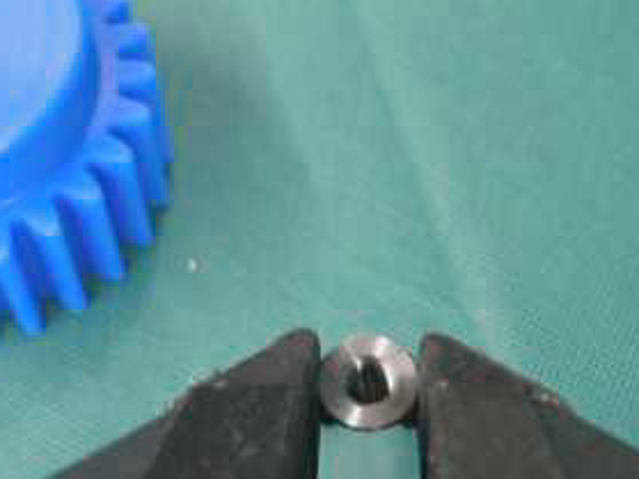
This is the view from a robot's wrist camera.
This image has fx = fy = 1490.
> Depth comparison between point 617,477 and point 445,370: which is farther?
The farther one is point 445,370.
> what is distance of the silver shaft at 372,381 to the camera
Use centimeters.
Somewhere near 14.6 cm.
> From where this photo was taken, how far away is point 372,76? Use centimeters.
Its depth is about 31.0 cm.
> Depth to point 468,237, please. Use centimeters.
I'd estimate 28.9 cm.
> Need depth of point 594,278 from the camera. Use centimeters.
It's about 28.3 cm away.
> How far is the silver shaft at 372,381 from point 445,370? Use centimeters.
approx 1.2 cm
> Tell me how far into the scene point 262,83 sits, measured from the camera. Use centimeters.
31.0 cm or so.
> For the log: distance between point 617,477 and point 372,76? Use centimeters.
It's about 20.8 cm.
